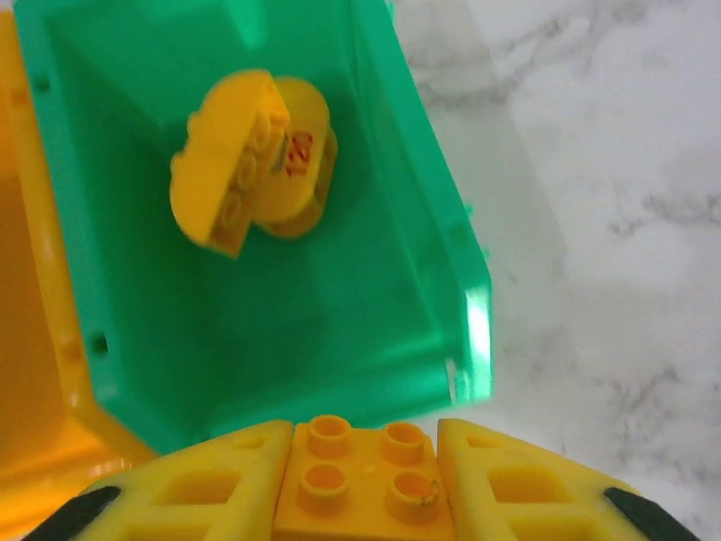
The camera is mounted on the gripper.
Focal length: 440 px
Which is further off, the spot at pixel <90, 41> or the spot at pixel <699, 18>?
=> the spot at pixel <699, 18>
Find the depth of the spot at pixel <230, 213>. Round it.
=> 16 cm
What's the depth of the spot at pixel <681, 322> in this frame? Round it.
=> 20 cm
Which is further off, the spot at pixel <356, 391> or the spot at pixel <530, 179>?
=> the spot at pixel <530, 179>
